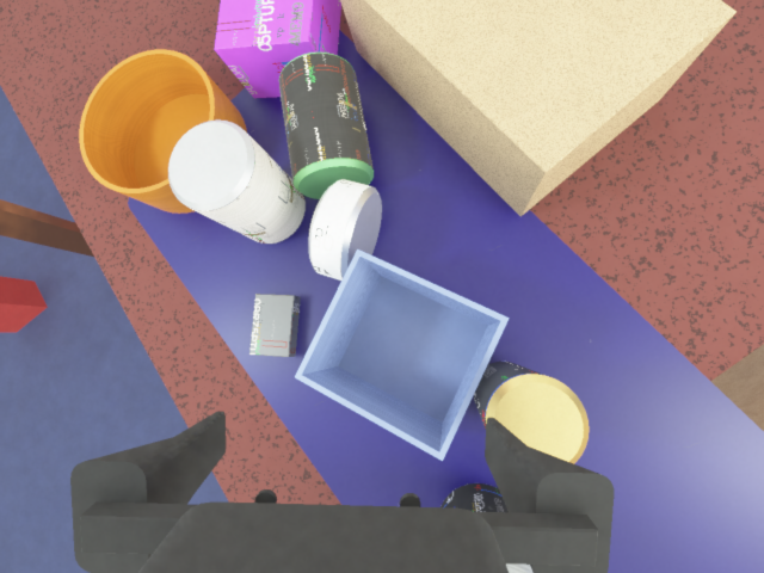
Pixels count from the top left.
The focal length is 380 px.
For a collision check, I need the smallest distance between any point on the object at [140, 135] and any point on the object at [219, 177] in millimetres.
19

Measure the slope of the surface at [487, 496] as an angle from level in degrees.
90

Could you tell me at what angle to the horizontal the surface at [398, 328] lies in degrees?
0

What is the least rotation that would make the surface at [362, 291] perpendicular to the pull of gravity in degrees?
90

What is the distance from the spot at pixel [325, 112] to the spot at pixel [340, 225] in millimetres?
105

